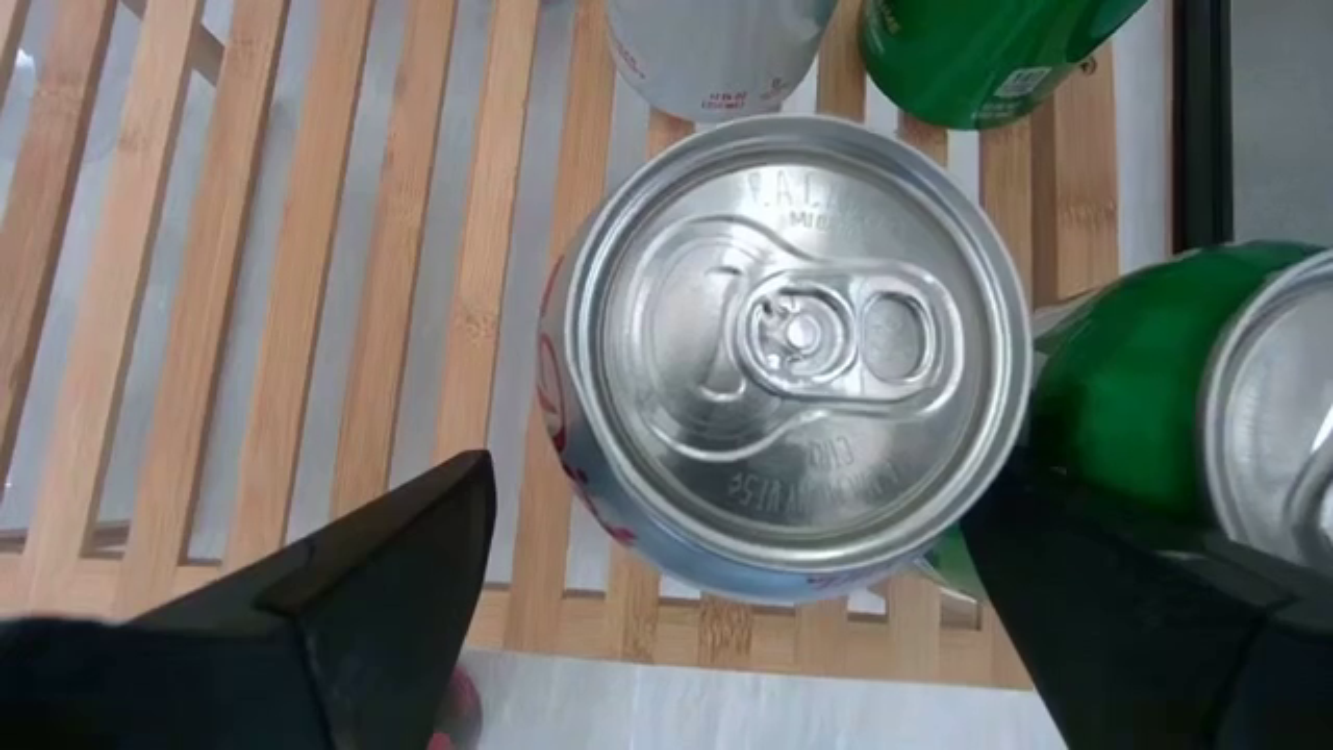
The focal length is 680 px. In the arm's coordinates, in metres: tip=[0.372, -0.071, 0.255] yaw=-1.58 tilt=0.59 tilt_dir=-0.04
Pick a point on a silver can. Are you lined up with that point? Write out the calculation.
Silver can: at (788, 357)
Where the gripper would land: (726, 486)
Gap right in the picture ~ 0.004 m
Gap up in the picture ~ 0.014 m
Picture right, in the arm's axes = (cos(yaw), sin(yaw)) = (cos(-1.58), sin(-1.58)) = (-0.009, -1.000)
Picture up, in the arm's axes = (-sin(yaw), cos(yaw)) = (1.000, -0.009)
Move = gap right * picture right + gap up * picture up = 0.004 * (-0.009, -1.000) + 0.014 * (1.000, -0.009) = (0.014, -0.004) m
Goal = tip + move = (0.372, -0.071) + (0.014, -0.004) = (0.386, -0.075) m
Distance to move = sqrt(0.014**2 + (-0.004)**2) = 0.015 m
Lined up (within 0.02 m)? 0.015 < 0.02, so yes
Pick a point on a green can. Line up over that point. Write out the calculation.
Green can: at (1136, 396)
Where the gripper would land: (726, 486)
Gap right in the picture ~ 0.053 m
Gap up in the picture ~ 0.011 m
Picture right, in the arm's axes = (cos(yaw), sin(yaw)) = (cos(-1.58), sin(-1.58)) = (-0.009, -1.000)
Picture up, in the arm's axes = (-sin(yaw), cos(yaw)) = (1.000, -0.009)
Move = gap right * picture right + gap up * picture up = 0.053 * (-0.009, -1.000) + 0.011 * (1.000, -0.009) = (0.011, -0.053) m
Goal = tip + move = (0.372, -0.071) + (0.011, -0.053) = (0.383, -0.124) m
Distance to move = sqrt(0.011**2 + (-0.053)**2) = 0.054 m
Lined up before the move (within 0.02 m)? 0.054 >= 0.02, so no
